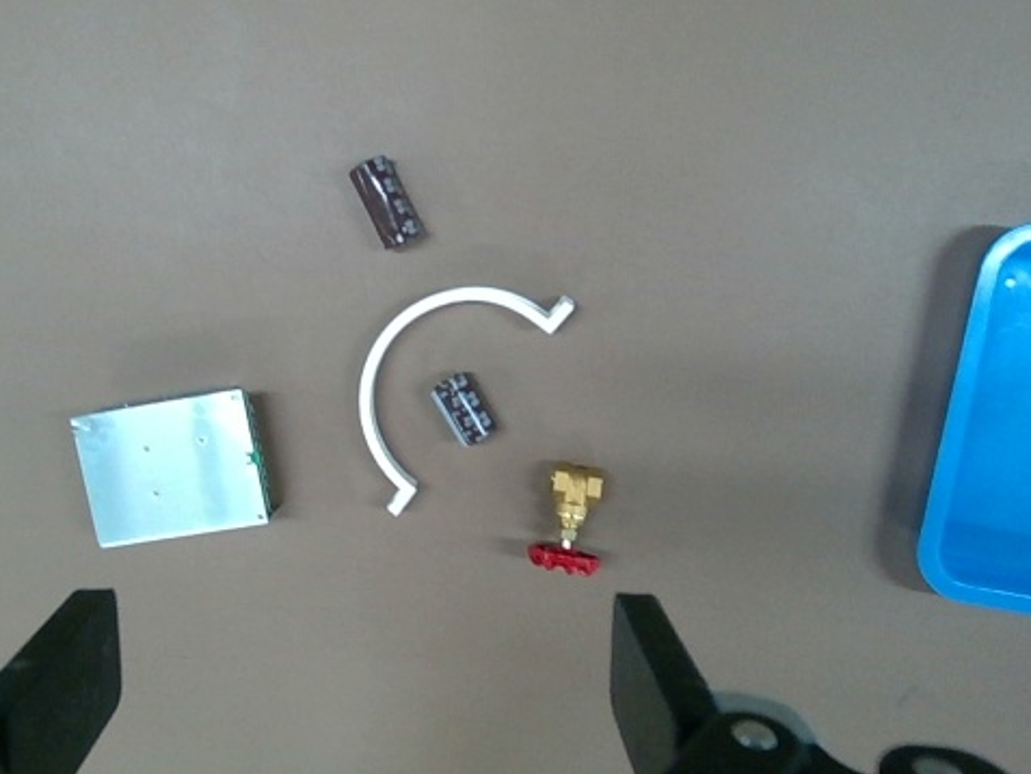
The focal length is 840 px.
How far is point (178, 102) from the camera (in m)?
0.61
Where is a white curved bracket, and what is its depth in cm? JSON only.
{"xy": [547, 318], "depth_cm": 58.3}
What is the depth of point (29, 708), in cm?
11.7
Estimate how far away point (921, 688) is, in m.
0.61
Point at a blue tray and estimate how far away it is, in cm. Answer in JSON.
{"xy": [1012, 517], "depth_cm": 59.3}
